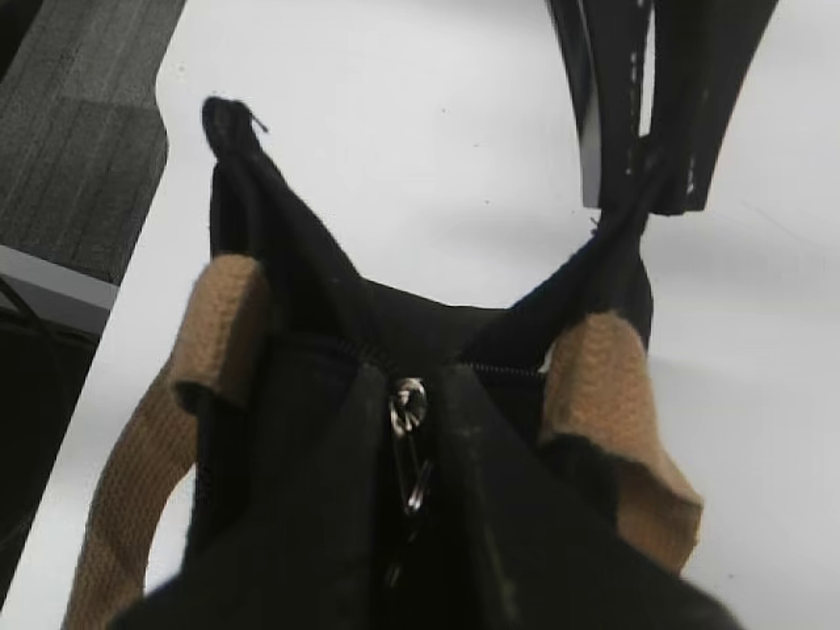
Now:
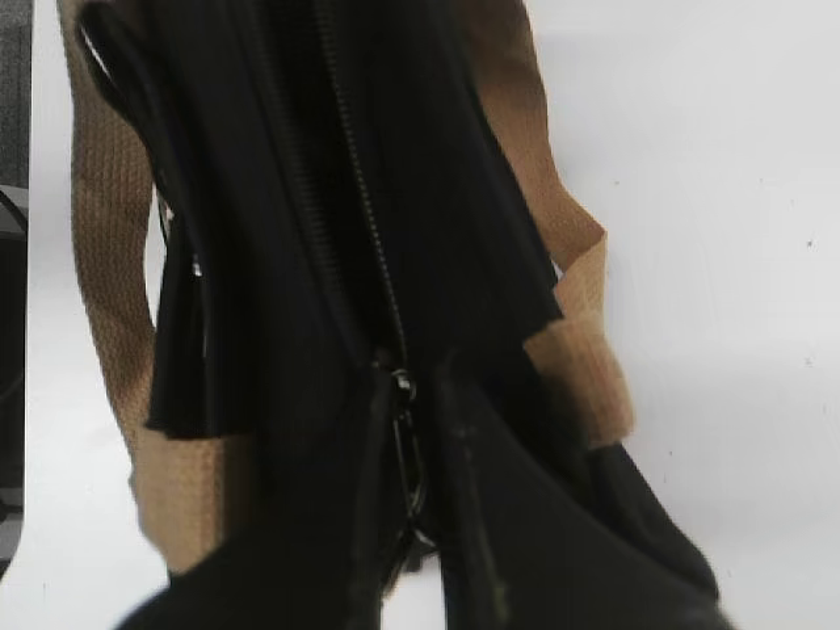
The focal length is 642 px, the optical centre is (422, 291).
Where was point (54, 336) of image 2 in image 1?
[49, 583]
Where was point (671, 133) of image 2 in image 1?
[807, 544]
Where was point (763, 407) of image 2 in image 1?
out of view
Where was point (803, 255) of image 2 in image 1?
out of view
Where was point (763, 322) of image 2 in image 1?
out of view
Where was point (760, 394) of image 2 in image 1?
out of view
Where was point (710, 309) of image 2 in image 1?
out of view
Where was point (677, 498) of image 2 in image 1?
out of view
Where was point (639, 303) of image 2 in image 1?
out of view
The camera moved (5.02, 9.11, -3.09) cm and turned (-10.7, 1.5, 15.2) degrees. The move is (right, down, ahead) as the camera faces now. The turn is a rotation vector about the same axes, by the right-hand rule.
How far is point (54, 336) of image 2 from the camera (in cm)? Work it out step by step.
Same point in image 1: (49, 583)
Lens distortion: small
Without the rotation = (49, 583) rotated by (10.7, -1.5, -15.2) degrees = (125, 534)
Disparity in y = 534 - 336 = 198 px
Pixels from centre = 534 - 291 = 243 px
Depth = (focal length * move down - pixels from centre * move ahead) / disparity = (642 * 9.11 - 243 * (-3.09)) / 198 = (5848.62 - (-750.87)) / 198 = 6599.49 / 198 = 33.3 cm
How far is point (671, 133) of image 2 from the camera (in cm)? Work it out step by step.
Same point in image 1: (807, 544)
Lens distortion: small
Without the rotation = (807, 544) rotated by (10.7, -1.5, -15.2) degrees = (805, 313)
Disparity in y = 313 - 133 = 180 px
Pixels from centre = 313 - 291 = 22 px
Depth = (focal length * move down - pixels from centre * move ahead) / disparity = (642 * 9.11 - 22 * (-3.09)) / 180 = (5848.62 - (-67.98)) / 180 = 5916.6 / 180 = 32.9 cm
